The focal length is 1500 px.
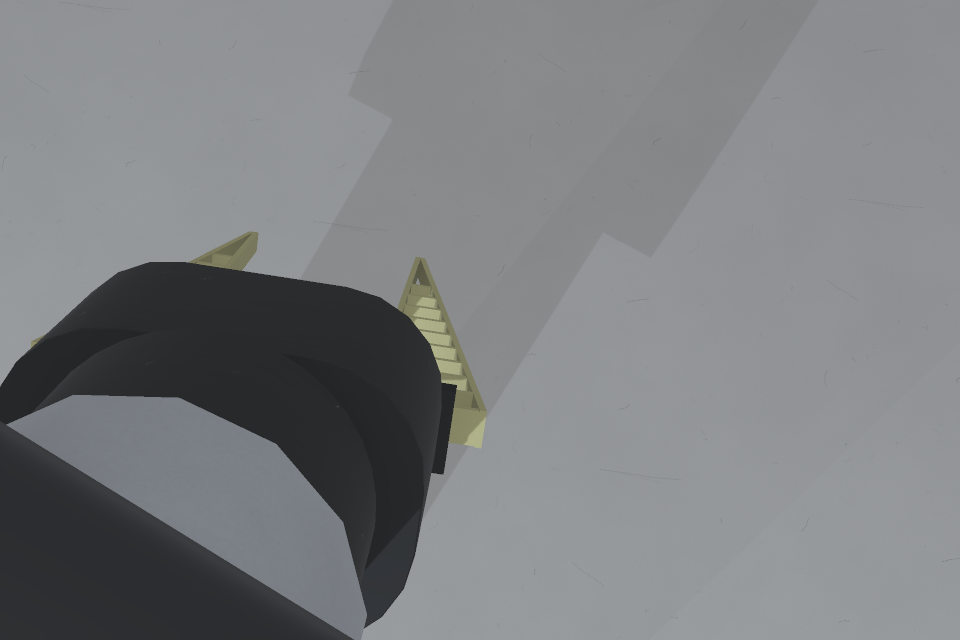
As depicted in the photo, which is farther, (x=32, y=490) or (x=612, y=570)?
(x=612, y=570)

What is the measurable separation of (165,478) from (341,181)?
0.464m

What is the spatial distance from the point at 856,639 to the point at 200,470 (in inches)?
17.07

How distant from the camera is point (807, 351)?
2.049ft

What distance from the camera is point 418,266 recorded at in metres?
0.437

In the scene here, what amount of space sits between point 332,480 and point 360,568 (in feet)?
0.059

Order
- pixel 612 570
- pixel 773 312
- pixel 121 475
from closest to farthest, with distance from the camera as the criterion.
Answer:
pixel 121 475
pixel 612 570
pixel 773 312

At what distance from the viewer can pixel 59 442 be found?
8.01 inches

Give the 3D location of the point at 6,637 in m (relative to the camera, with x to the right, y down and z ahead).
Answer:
(-0.044, 0.029, 0.138)

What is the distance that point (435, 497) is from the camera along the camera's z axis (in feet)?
1.979

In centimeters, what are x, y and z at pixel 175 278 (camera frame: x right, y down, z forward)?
(-6.1, -0.8, 29.9)

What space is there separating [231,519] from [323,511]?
0.028m

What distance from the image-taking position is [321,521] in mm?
219

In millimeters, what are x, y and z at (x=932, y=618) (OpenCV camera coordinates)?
(177, 117, 585)

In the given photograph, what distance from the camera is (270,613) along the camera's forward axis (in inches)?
6.32

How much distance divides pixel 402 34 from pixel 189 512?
1.677 feet

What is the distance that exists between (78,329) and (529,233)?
15.39 inches

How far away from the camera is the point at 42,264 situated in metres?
0.640

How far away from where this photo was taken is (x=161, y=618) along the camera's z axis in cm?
14.8

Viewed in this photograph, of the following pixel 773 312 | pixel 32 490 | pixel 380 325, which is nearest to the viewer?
pixel 32 490

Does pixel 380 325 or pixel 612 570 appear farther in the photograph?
pixel 612 570

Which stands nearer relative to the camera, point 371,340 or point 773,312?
point 371,340

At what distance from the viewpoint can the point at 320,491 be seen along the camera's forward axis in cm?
23.3
